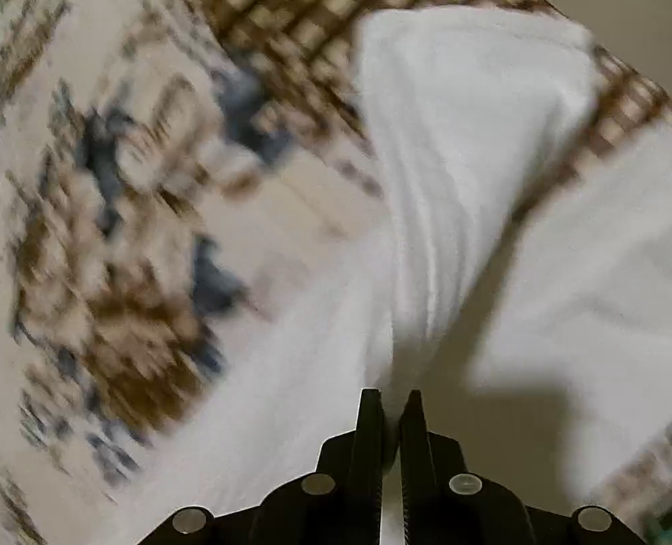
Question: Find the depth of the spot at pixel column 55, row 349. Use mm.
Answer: Approx. 339 mm

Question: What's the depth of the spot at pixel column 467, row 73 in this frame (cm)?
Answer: Approx. 16.4 cm

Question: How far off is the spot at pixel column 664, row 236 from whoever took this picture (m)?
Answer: Approx. 0.151 m

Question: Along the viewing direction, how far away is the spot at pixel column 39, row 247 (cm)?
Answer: Approx. 35.6 cm

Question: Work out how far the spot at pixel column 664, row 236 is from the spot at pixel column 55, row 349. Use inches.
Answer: Approx. 19.1 in

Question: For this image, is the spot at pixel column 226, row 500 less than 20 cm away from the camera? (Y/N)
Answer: N

